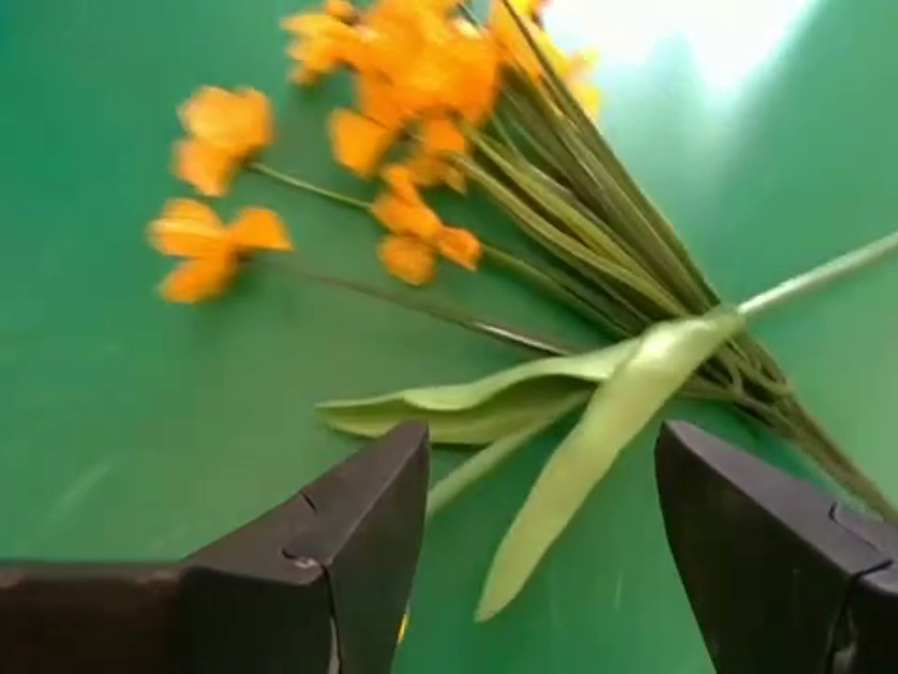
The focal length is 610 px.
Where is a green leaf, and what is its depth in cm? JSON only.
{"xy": [674, 347], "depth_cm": 16.6}
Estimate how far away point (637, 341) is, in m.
0.173
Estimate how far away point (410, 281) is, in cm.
19.1
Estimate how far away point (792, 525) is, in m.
0.067
